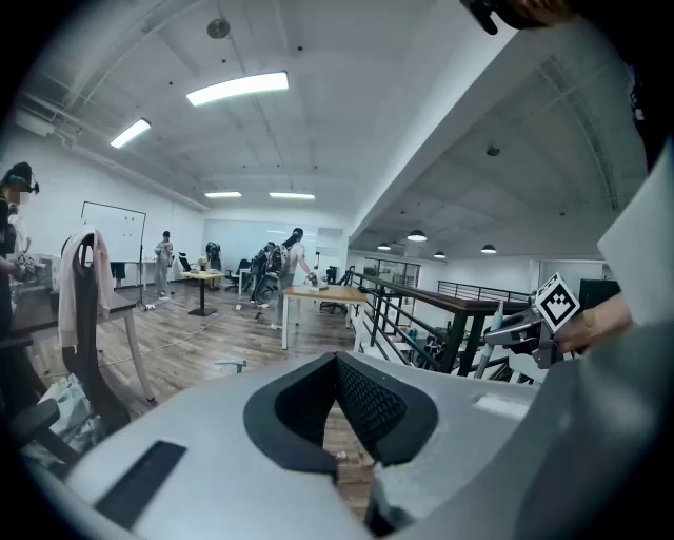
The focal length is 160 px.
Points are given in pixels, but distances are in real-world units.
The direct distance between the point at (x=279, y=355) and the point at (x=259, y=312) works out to 1.6 m.
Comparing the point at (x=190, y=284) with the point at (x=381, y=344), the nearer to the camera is the point at (x=381, y=344).
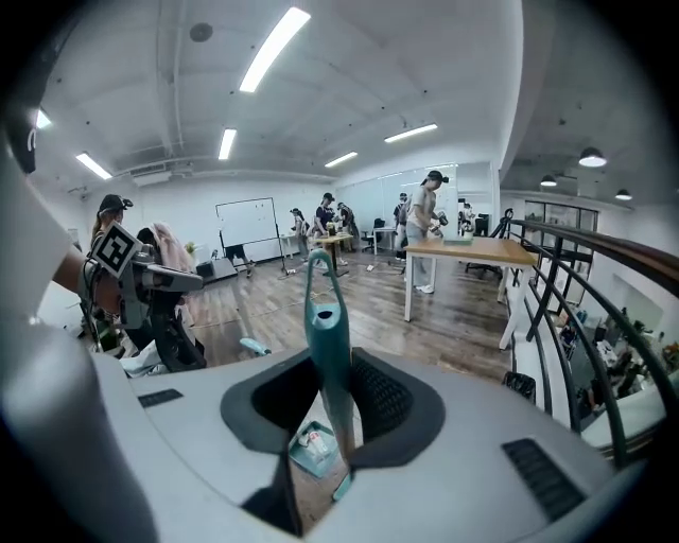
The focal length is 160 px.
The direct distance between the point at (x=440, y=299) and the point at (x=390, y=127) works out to 4.6 m.
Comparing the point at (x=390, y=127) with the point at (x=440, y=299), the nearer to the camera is the point at (x=440, y=299).
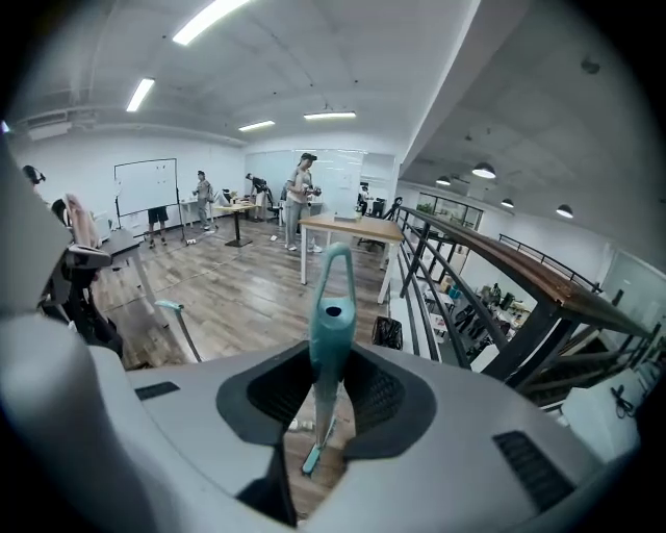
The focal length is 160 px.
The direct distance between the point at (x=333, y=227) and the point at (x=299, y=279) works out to 0.8 m.
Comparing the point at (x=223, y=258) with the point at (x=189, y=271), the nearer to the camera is the point at (x=189, y=271).
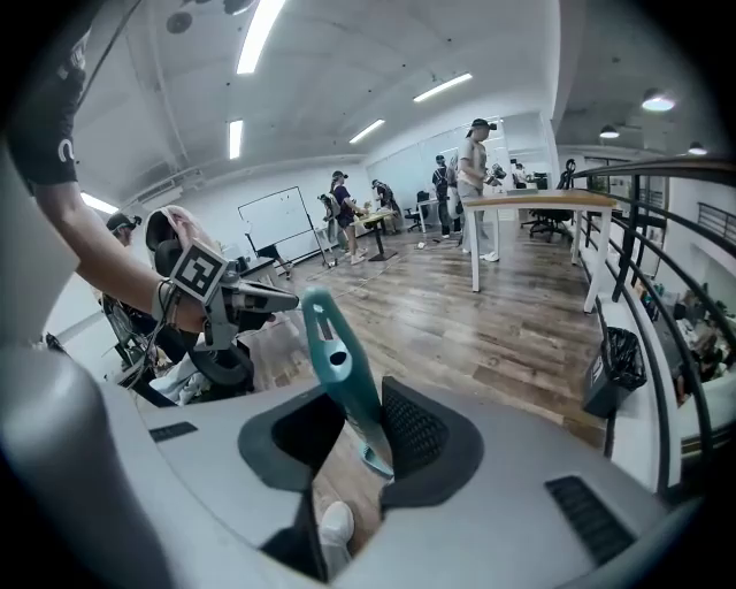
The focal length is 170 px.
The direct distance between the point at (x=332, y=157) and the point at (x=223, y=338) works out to 5.9 m.
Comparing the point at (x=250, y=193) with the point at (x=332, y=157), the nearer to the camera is the point at (x=250, y=193).
